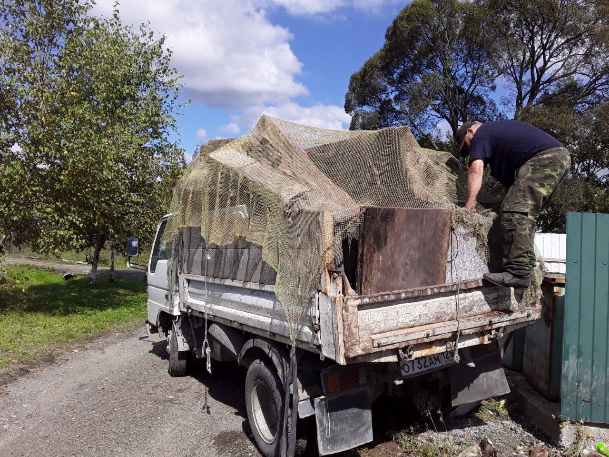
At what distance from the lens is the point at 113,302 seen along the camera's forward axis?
39.4ft

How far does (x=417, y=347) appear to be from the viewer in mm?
2857

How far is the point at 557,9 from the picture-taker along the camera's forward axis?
48.6 ft

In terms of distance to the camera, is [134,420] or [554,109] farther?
[554,109]

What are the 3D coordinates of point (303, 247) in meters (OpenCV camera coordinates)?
(-0.01, 0.12, 2.87)

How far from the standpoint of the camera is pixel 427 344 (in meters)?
2.91

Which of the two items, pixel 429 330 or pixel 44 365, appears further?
pixel 44 365

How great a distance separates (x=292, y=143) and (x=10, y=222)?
28.0 ft

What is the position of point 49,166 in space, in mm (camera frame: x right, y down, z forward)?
(-5414, -1307, 9180)

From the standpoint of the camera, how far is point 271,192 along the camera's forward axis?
3.11 meters

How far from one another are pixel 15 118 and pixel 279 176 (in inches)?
344

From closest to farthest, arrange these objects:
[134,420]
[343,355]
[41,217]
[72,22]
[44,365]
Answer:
[343,355]
[134,420]
[44,365]
[41,217]
[72,22]

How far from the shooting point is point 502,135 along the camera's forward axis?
3.40m

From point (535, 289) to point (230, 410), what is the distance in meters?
3.28

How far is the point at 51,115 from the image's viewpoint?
9.15m

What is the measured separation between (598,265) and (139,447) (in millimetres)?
4316

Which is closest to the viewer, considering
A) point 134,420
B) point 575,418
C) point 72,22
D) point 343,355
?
point 343,355

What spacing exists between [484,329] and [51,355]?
6913 millimetres

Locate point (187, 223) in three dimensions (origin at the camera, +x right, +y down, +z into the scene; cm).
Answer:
(-127, -5, 467)

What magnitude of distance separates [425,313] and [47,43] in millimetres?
12342

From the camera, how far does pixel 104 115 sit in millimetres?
10883

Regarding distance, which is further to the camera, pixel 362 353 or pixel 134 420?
pixel 134 420

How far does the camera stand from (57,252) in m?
9.74
